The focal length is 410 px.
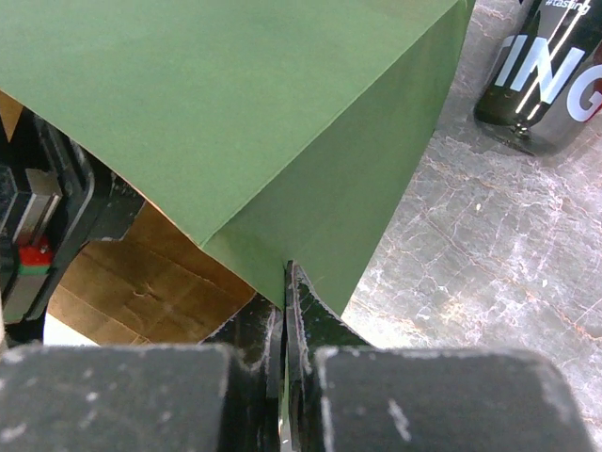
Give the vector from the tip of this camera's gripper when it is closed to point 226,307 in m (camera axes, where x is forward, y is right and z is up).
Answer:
(0.045, -0.031, -0.022)

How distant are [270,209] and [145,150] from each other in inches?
1.55

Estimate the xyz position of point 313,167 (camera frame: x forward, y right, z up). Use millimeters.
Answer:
(139, 4, 20)

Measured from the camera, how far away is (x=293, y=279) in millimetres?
125

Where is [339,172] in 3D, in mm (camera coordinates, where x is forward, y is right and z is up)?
(159, 15, 21)

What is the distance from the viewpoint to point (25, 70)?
0.371 ft

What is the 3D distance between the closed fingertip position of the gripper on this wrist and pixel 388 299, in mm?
208

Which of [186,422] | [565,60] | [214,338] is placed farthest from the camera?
[565,60]

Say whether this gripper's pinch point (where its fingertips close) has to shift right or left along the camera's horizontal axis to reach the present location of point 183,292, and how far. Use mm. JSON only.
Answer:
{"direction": "left", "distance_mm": 51}

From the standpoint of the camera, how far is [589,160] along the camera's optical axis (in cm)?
29.8

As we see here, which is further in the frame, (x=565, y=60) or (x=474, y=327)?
(x=474, y=327)

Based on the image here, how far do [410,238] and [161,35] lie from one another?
9.92 inches

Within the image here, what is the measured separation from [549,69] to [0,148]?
0.897 ft

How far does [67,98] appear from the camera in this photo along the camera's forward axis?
0.365 feet

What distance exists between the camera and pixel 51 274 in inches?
4.87

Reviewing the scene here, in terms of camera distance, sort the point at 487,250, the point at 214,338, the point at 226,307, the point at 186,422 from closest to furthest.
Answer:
1. the point at 186,422
2. the point at 214,338
3. the point at 226,307
4. the point at 487,250

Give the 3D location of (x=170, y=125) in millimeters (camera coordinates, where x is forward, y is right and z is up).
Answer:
(117, -38, 29)

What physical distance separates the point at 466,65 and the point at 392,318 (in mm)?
211

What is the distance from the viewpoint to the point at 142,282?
196mm

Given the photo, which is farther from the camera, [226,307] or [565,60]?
[565,60]

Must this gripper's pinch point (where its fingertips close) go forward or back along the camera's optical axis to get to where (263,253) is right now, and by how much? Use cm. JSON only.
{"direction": "back", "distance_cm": 2.2}

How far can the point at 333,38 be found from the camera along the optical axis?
159mm

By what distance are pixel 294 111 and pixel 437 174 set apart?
22.3 centimetres

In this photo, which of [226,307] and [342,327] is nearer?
[342,327]

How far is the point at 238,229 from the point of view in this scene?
11.3 centimetres

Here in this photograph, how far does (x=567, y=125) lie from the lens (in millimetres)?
250

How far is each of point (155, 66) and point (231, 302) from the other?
0.11 m
